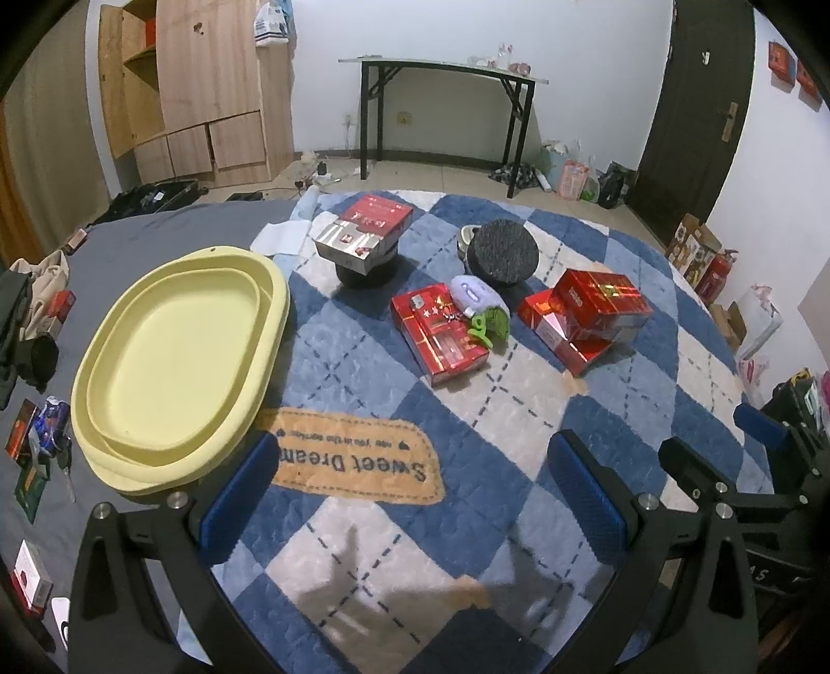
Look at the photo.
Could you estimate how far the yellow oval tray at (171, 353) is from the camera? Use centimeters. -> roughly 27.3 centimeters
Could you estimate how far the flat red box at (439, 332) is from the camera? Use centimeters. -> roughly 27.6 centimeters
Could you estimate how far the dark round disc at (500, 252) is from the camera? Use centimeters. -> roughly 29.1 centimeters
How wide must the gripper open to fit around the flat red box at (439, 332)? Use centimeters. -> roughly 5.7 centimeters
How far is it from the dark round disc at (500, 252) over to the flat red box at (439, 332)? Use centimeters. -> roughly 10.0 centimeters
